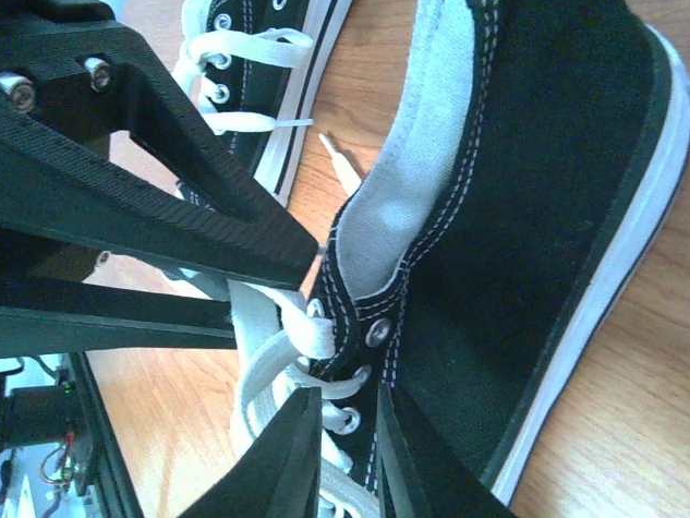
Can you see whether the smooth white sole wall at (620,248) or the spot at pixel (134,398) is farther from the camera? The spot at pixel (134,398)
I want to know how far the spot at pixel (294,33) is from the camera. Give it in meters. 0.199 m
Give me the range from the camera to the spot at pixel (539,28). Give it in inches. 3.6 in
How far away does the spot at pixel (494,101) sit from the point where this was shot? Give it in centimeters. 10.2 cm
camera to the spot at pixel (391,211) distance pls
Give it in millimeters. 122 mm
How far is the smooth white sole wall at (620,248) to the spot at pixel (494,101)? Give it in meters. 0.046 m
